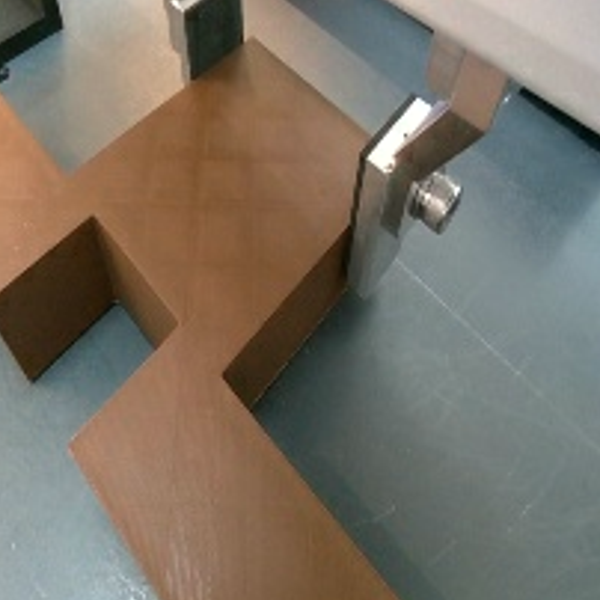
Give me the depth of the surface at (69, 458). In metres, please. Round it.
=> I'd estimate 0.12 m.
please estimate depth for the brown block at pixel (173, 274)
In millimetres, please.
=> Somewhere near 116 mm.
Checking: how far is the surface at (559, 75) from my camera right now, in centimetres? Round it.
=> 6 cm or so.
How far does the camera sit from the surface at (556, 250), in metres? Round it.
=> Roughly 0.17 m.
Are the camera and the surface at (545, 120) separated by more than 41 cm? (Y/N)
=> N.
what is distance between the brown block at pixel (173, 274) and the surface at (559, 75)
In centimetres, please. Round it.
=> About 9 cm apart.
